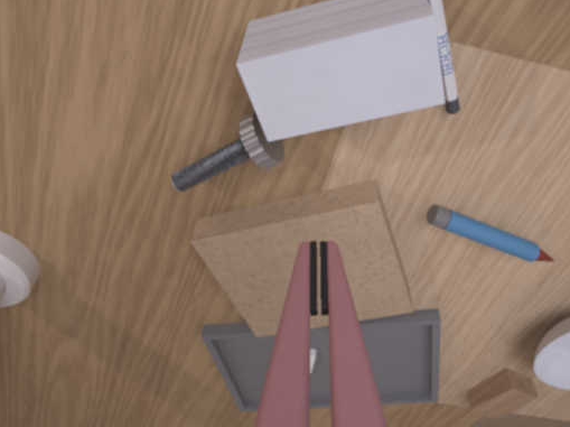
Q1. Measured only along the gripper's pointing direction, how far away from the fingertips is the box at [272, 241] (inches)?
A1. ~5.4 in

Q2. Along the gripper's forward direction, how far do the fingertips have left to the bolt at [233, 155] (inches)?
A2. ~5.7 in

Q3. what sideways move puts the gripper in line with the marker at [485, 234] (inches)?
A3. right 5.3 in

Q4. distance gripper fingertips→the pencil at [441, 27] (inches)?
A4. ~7.1 in

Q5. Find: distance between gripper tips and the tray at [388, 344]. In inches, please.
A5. ~15.5 in

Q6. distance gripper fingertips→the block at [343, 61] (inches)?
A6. ~4.7 in

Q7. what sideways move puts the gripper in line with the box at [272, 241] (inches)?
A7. left 1.3 in

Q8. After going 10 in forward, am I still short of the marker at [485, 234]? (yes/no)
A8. no

